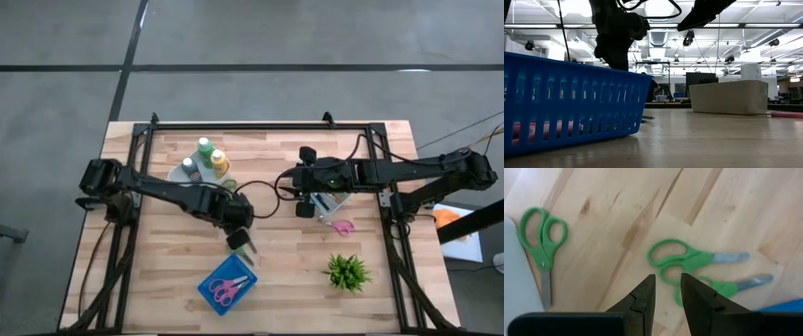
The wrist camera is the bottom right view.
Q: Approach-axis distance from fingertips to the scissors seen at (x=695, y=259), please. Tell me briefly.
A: Roughly 7.9 cm ahead of the tips.
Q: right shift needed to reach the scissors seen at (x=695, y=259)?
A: Yes
